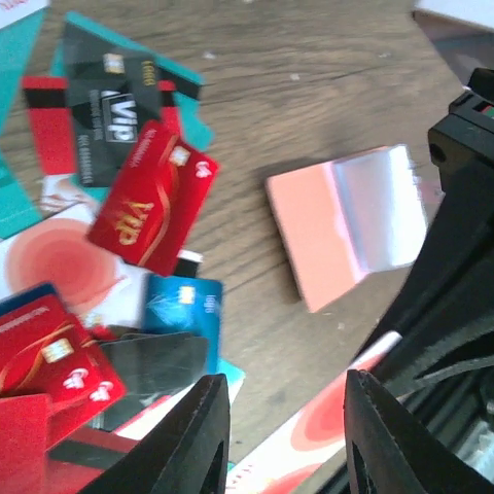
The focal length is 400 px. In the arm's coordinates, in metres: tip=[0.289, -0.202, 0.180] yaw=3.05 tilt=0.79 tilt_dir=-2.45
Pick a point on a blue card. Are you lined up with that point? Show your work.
Blue card: at (181, 304)
Where the gripper would land if lowered vertically: (121, 335)
Gap right in the picture ≈ 0.039 m
Gap up in the picture ≈ 0.016 m
Picture right, in the arm's axes = (cos(yaw), sin(yaw)) = (cos(3.05), sin(3.05)) = (-0.996, 0.091)
Picture up, in the arm's axes = (-sin(yaw), cos(yaw)) = (-0.091, -0.996)
Move = gap right × picture right + gap up × picture up = 0.039 × (-0.996, 0.091) + 0.016 × (-0.091, -0.996) = (-0.040, -0.012) m
Goal = tip + move = (0.289, -0.202) + (-0.040, -0.012) = (0.249, -0.214) m
Length of the move = √((-0.040)² + (-0.012)²) = 0.042 m
Lined up (within 0.02 m)? 0.042 ≥ 0.02, so no
